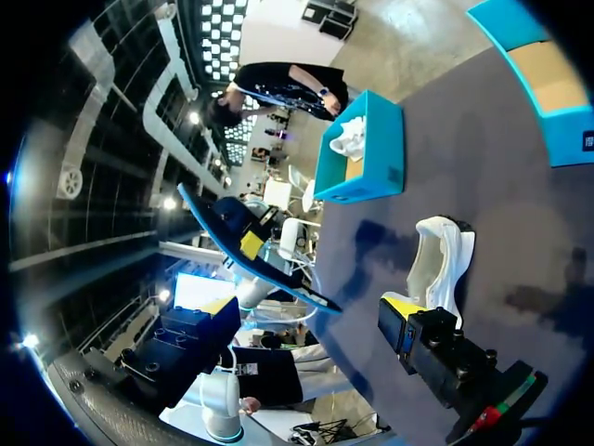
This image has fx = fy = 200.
real distance the insole at x=217, y=233 to the point at x=380, y=153 (millimeters) = 437
depth order the insole at x=217, y=233 vs the point at x=380, y=153 - farther = point at x=380, y=153
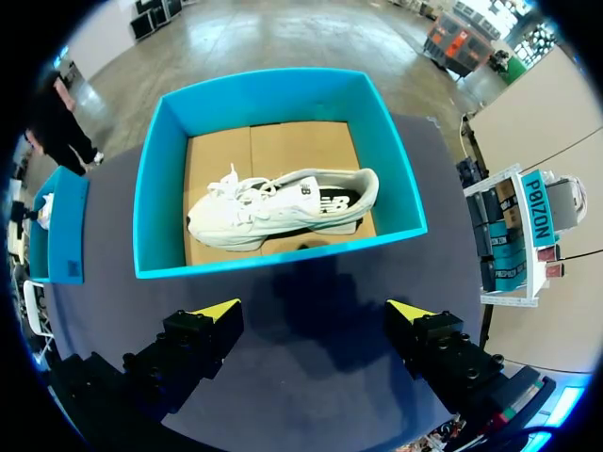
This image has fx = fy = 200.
real distance the point at x=328, y=305 to the shoe at x=284, y=208 (millimeters) = 193
depth order the point at x=405, y=103 vs the shoe at x=284, y=208 - farther = point at x=405, y=103
